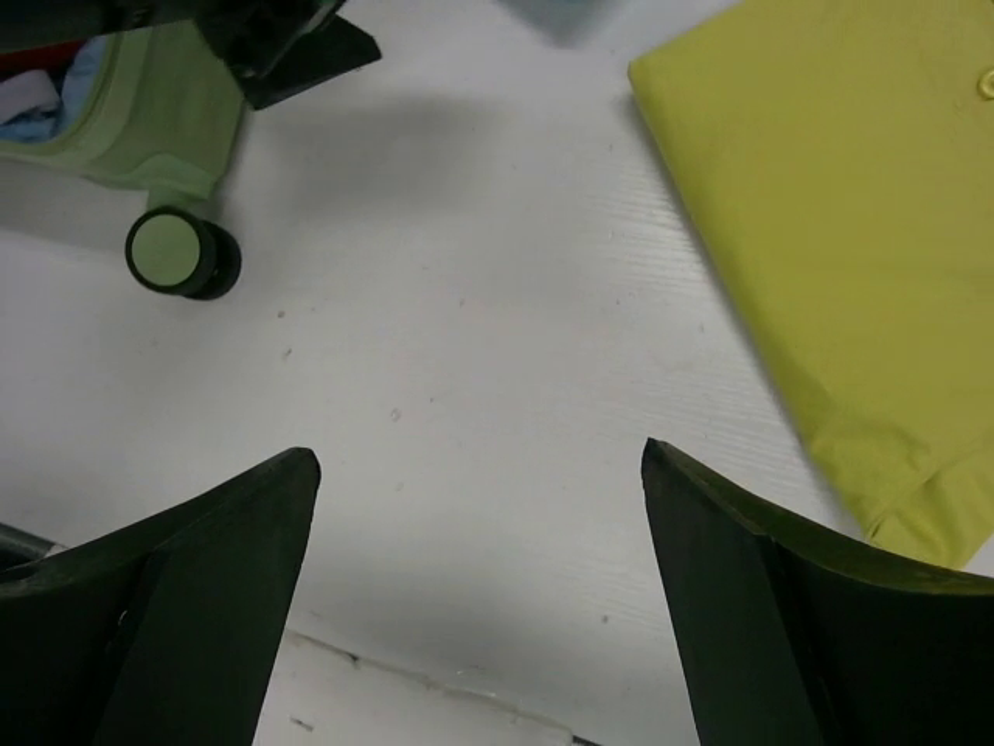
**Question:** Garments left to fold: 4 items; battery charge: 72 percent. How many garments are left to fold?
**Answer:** There are 4 items left to fold.

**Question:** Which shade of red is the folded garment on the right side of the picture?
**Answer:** It is yellow-green, not red.

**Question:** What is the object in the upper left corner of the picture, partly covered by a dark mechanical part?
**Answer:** It is a green container with a wheel at its corner and pieces of fabric inside.

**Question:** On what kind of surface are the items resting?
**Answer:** A scuffed white flat surface.

**Question:** Do you need to move left to be aligned with the yellow-green garment at pixel (839, 202)?
**Answer:** No.

